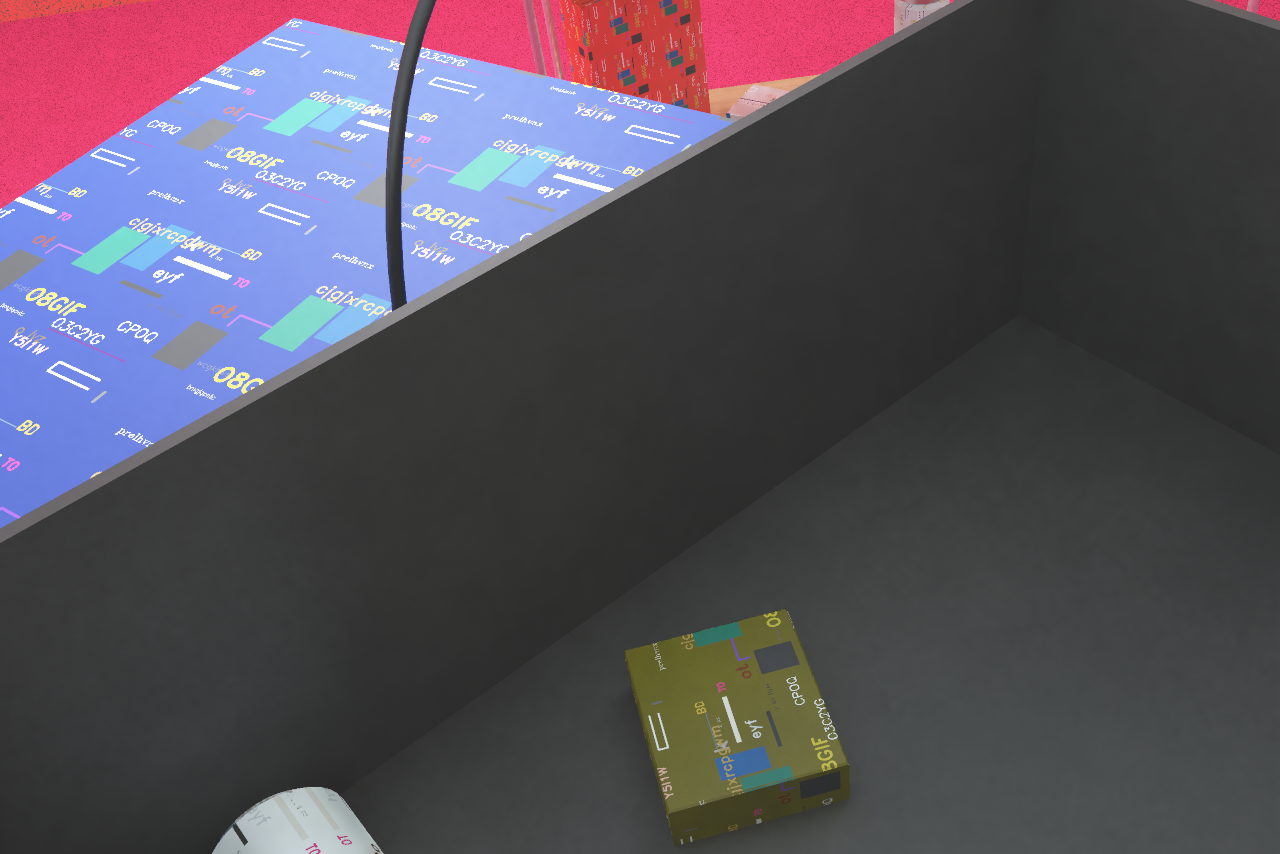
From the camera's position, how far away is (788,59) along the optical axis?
2.315m

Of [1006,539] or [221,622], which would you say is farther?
[1006,539]

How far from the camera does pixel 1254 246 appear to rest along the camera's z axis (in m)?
0.621

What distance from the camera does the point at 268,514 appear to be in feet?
1.614

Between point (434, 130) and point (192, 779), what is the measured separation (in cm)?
60.7

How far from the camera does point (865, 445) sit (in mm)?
715

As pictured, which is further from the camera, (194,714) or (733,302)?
(733,302)

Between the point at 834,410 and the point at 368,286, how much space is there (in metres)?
0.345

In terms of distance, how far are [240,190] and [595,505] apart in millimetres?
513

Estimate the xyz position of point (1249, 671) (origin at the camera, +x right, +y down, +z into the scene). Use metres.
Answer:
(0.268, 0.107, 0.586)

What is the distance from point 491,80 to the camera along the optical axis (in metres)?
1.063

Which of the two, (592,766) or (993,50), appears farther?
(993,50)

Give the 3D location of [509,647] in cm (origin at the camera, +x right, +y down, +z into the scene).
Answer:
(-6.1, 10.3, 62.4)

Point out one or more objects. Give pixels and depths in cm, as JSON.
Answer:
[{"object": "box", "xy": [736, 727], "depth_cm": 56.5}]

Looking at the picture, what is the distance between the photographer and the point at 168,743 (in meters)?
0.516

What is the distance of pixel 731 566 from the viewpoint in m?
0.665

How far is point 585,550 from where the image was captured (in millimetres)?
624

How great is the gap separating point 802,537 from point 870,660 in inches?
3.23
